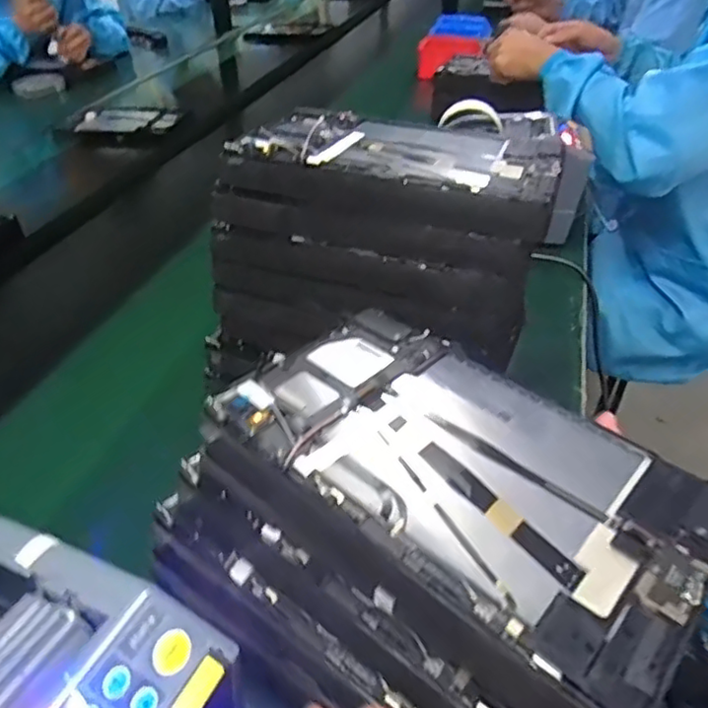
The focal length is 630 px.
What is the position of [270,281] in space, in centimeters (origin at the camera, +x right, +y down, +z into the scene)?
(-6.7, -5.8, 49.6)

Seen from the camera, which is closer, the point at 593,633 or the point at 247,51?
the point at 593,633

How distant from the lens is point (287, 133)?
0.53 metres

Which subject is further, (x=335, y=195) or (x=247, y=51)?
(x=247, y=51)

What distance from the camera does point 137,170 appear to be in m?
1.20

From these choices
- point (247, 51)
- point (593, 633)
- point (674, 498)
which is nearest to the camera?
point (593, 633)

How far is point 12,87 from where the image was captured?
1.48 m

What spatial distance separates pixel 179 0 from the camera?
7.148 feet

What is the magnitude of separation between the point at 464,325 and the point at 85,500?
0.34 m

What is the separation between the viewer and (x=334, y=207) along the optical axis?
45.2 centimetres

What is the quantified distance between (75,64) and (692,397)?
1.72 meters

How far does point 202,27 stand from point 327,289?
2.24 metres

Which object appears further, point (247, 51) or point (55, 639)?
point (247, 51)

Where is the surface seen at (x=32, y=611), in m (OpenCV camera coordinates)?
(-0.146, 0.117, 0.279)

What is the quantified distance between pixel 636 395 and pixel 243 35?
5.278 feet

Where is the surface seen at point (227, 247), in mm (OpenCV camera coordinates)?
(-100, -85, 490)

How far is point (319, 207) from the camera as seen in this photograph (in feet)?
1.49

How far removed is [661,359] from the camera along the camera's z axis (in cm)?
103.5

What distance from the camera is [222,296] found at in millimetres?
525

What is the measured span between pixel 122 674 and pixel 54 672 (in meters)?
0.03

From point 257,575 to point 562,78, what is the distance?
0.84m

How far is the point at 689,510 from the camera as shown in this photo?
11.96 inches

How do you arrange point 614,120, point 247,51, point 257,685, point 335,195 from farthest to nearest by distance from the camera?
point 247,51 > point 614,120 > point 335,195 > point 257,685
